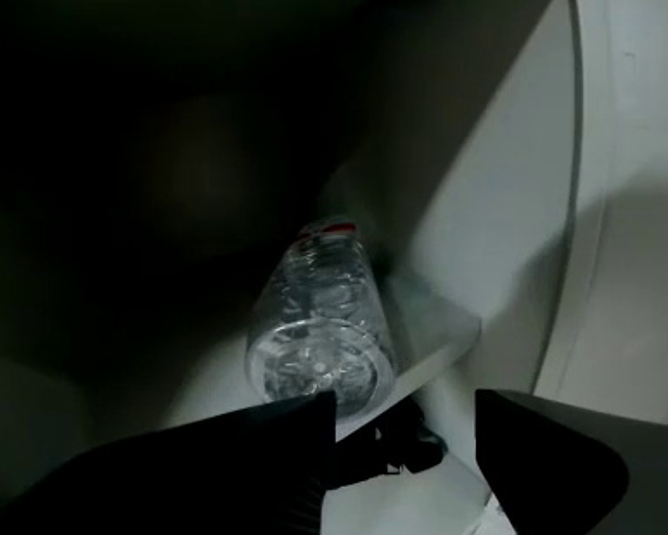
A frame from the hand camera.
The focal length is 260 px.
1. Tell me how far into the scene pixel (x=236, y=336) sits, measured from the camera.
20.9 centimeters
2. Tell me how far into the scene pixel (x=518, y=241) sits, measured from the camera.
11.5 centimeters
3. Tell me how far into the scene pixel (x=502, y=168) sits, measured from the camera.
11.2 centimeters
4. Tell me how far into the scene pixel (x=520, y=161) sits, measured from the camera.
10.1 centimeters
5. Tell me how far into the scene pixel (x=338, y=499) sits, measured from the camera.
23.9 centimeters
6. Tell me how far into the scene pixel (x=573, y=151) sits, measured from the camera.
7.6 centimeters
